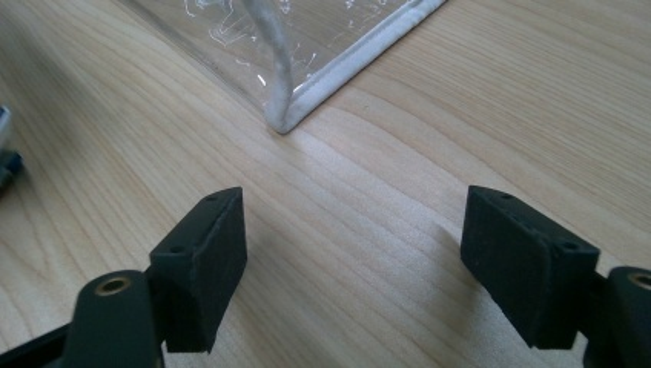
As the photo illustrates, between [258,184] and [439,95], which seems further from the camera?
[439,95]

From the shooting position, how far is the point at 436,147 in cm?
12.5

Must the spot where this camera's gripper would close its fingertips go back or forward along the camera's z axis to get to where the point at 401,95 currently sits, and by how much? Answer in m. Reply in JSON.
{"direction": "forward", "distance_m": 0.026}

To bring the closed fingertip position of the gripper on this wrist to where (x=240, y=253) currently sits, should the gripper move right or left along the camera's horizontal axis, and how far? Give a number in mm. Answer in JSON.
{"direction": "left", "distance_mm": 31}

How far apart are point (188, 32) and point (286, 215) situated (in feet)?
0.364

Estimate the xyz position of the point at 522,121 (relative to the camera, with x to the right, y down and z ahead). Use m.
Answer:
(0.078, -0.025, 0.131)

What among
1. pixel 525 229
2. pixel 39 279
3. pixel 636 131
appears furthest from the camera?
pixel 636 131

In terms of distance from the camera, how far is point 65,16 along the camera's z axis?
0.169m

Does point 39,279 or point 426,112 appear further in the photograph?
point 426,112

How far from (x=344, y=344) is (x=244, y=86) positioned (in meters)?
0.107

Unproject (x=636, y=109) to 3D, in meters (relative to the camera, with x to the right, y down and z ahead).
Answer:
(0.126, -0.030, 0.135)

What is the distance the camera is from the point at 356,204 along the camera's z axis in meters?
0.114

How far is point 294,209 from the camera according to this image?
113mm

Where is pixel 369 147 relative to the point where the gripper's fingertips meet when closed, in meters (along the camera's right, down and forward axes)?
(0.008, -0.020, 0.013)

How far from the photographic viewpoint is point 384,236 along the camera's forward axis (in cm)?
10.8

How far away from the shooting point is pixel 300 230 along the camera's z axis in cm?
10.9

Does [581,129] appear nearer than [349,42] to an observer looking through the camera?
Yes

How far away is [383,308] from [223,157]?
76 millimetres

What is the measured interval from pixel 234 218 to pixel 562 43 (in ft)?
0.558

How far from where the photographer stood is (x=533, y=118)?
0.434 feet

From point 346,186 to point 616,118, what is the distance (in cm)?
11.3

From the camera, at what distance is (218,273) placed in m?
0.070

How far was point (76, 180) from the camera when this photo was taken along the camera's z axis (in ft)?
0.392

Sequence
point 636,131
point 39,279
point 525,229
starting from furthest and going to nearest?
point 636,131
point 39,279
point 525,229

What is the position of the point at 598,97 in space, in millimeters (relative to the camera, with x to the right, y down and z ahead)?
(114, -36, 138)

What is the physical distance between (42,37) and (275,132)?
132mm

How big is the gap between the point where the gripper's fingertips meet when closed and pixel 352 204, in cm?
0.2
